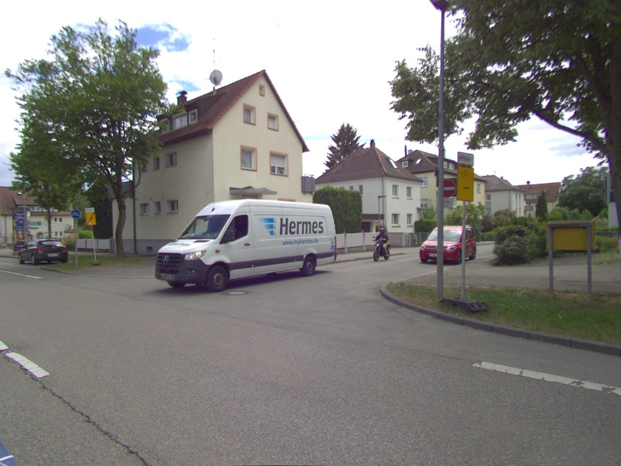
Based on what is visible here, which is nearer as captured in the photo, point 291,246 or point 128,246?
point 291,246

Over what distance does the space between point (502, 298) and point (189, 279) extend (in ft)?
23.5

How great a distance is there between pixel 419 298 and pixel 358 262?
1216cm

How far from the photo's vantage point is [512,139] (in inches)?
423

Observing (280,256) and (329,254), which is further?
(329,254)

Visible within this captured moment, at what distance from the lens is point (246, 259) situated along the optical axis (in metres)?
11.1

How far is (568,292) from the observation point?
868 cm

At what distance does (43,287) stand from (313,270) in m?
8.84

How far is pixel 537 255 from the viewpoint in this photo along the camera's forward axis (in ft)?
56.7

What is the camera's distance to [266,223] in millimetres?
11970

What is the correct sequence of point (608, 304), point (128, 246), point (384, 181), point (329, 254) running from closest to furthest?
point (608, 304) < point (329, 254) < point (128, 246) < point (384, 181)

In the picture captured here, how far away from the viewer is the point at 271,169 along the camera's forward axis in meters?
24.6

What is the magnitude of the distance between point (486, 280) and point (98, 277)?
1367 cm

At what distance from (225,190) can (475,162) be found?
53.3 ft

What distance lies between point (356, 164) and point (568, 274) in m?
30.1

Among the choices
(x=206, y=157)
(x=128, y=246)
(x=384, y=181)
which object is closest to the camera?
(x=206, y=157)

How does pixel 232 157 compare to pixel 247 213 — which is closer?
pixel 247 213

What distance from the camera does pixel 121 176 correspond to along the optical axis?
18352 millimetres

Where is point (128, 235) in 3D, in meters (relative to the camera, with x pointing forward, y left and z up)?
(27.18, 13.25, -0.14)

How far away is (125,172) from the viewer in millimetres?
17354

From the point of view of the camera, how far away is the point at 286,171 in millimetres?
25801

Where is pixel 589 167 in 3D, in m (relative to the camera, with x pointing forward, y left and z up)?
(57.48, -38.95, 8.97)

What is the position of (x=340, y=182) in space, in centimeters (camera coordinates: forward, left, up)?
(3966, -299, 501)
